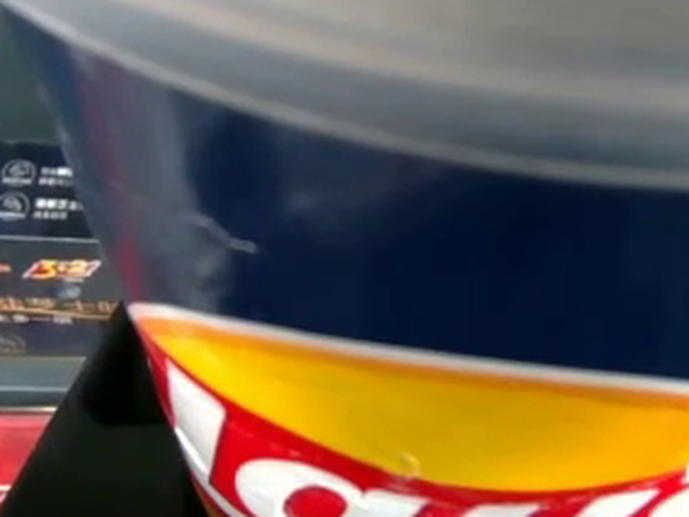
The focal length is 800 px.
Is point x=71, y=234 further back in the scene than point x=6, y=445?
Nope
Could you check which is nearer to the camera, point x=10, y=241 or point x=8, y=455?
Point x=10, y=241
